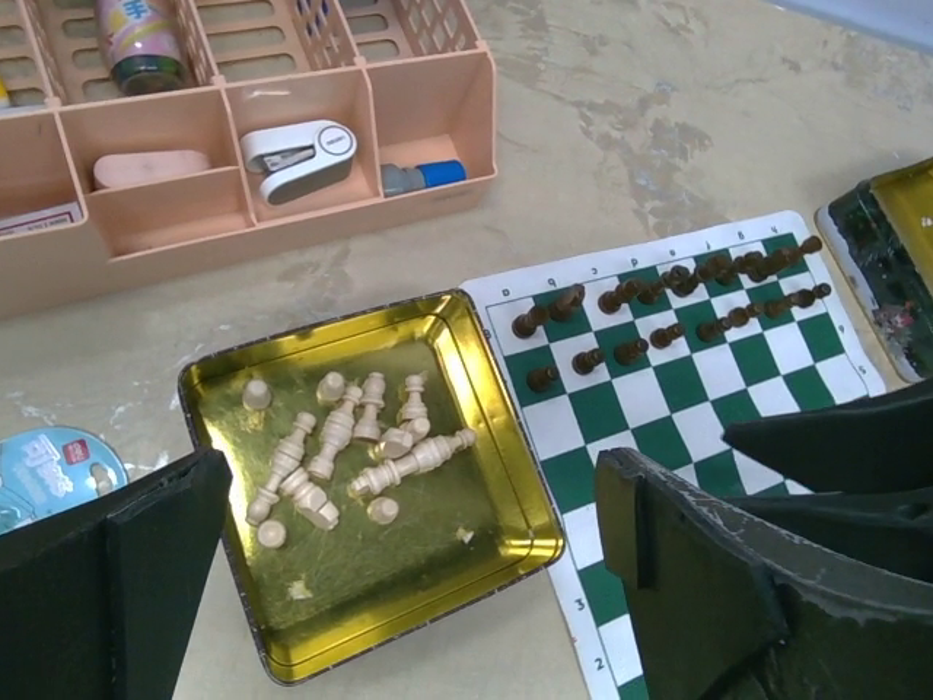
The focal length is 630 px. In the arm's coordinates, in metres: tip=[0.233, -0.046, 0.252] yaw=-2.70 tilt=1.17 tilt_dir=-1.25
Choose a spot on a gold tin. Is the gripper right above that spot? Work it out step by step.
Gold tin: at (359, 582)
Where the gripper would land: (331, 519)
Gap right in the picture ≈ 0.020 m
Gap up in the picture ≈ -0.034 m
Picture right, in the arm's axes = (cos(yaw), sin(yaw)) = (cos(-2.70), sin(-2.70)) = (-0.904, -0.427)
Picture up, in the arm's axes = (-sin(yaw), cos(yaw)) = (0.427, -0.904)
Move = gap right × picture right + gap up × picture up = 0.020 × (-0.904, -0.427) + (-0.034) × (0.427, -0.904) = (-0.033, 0.022) m
Goal = tip + move = (0.233, -0.046) + (-0.033, 0.022) = (0.200, -0.024) m
Distance to move = √((-0.033)² + 0.022²) = 0.040 m
Lined up (within 0.02 m)? 0.040 ≥ 0.02, so no
